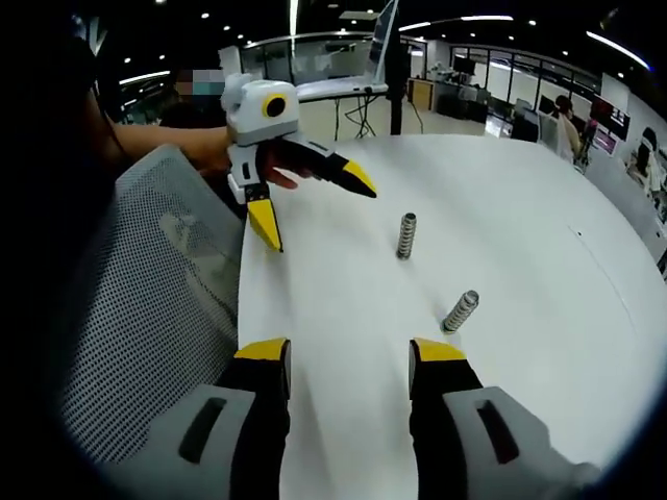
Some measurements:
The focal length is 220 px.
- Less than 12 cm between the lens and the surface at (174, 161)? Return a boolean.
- False
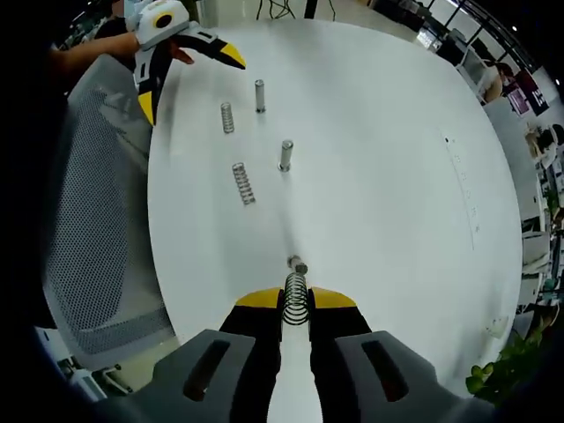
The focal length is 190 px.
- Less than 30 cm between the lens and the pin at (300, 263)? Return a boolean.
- True
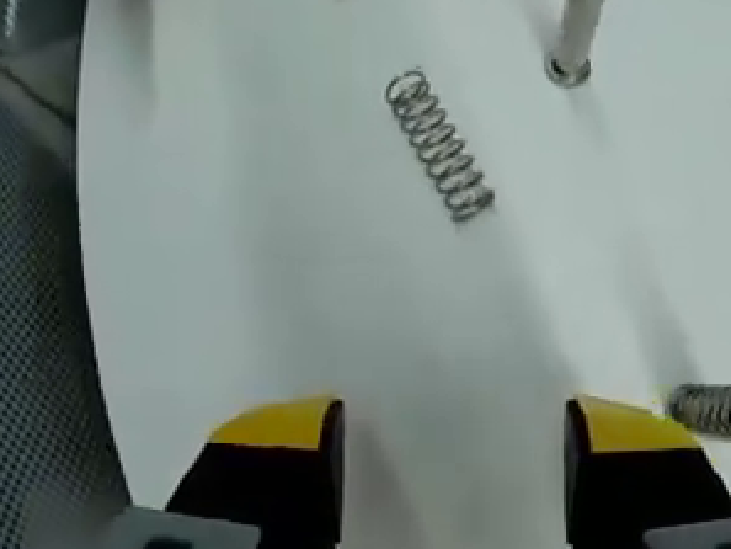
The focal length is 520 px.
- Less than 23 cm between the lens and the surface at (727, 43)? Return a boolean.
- True
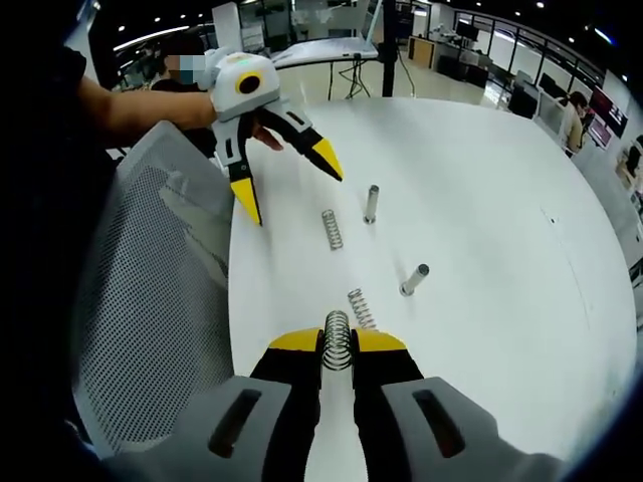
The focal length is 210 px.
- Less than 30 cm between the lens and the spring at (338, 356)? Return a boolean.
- True
